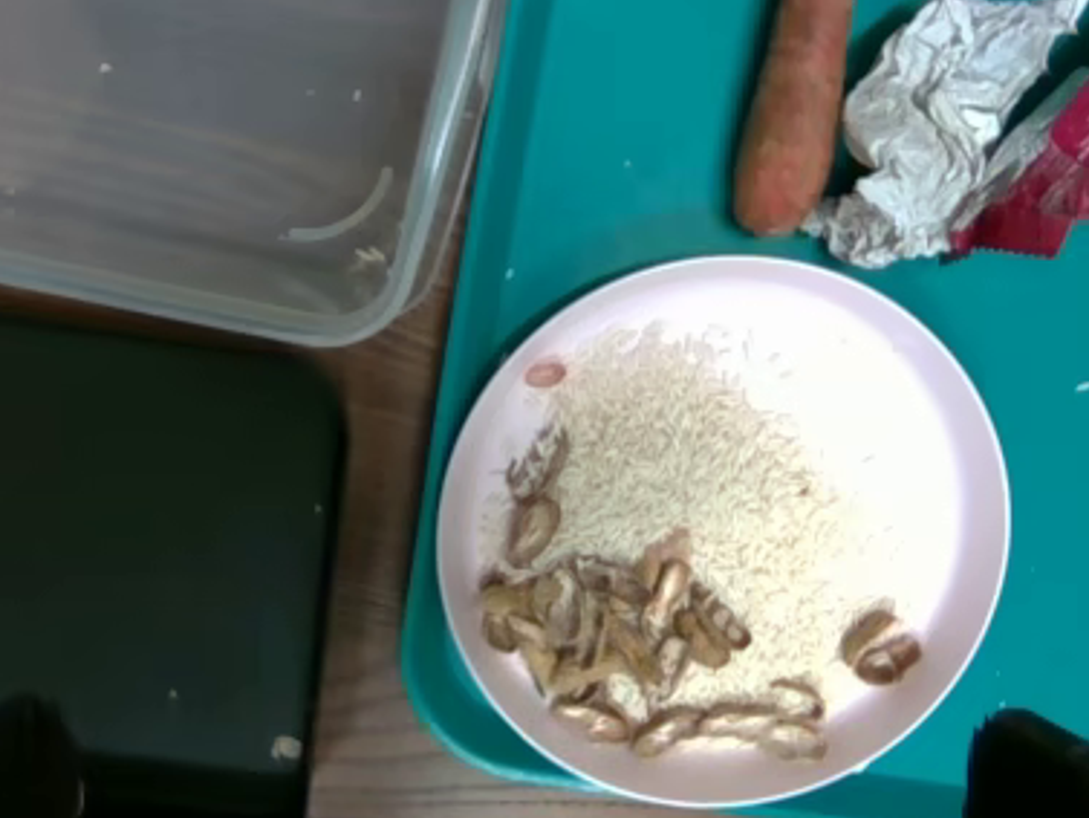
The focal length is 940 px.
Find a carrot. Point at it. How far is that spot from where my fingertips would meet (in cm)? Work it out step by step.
Where the fingertips would meet: at (515, 746), depth: about 9.5 cm
Carrot: at (790, 134), depth: about 27.4 cm
Forward = object depth - fingertip depth = 27.4 - 9.5 = 17.9 cm
Right of the fingertips: about 7.8 cm
Down from the fingertips: about -11.5 cm
Straight-line distance = sqrt(forward^2 + right^2 + down^2) = sqrt(17.9^2 + 7.8^2 + (-11.5)^2) = 22.7 cm
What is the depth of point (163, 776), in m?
0.33
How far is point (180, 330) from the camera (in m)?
0.31
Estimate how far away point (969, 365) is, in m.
0.32
